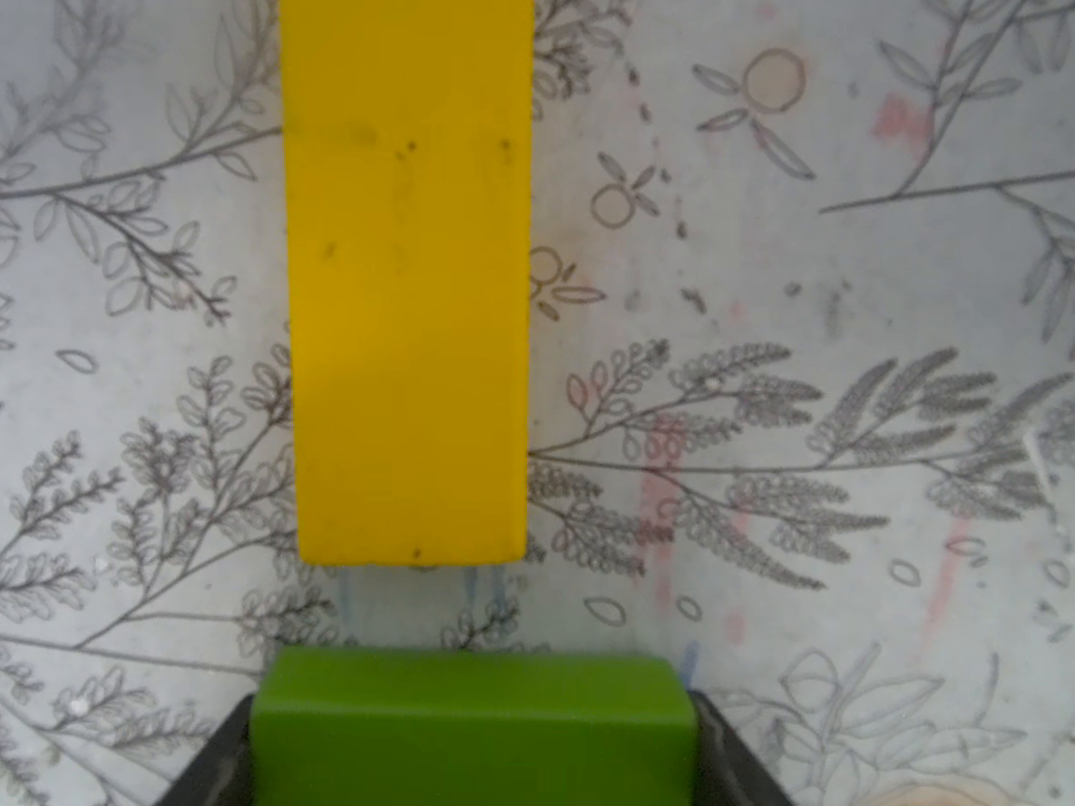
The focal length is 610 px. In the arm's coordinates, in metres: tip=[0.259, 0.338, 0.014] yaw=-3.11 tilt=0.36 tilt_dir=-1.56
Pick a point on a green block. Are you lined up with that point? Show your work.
Green block: at (473, 787)
Going straight down, the gripper lands at: (475, 727)
Gap right in the image ≈ 0.000 m
Gap up in the image ≈ 0.001 m
Image right, in the arm's axes = (cos(yaw), sin(yaw)) = (cos(-3.11), sin(-3.11)) = (-1.000, -0.032)
Image up, in the arm's axes = (-sin(yaw), cos(yaw)) = (0.032, -1.000)
Move = gap right × image right + gap up × image up = 0.000 × (-1.000, -0.032) + 0.001 × (0.032, -1.000) = (0.000, -0.001) m
New position = tip + move = (0.259, 0.338) + (0.000, -0.001) = (0.259, 0.337) m
Distance to move = √(0.000² + (-0.001)²) = 0.001 m
Lined up (within 0.02 m)? 0.001 < 0.02, so yes
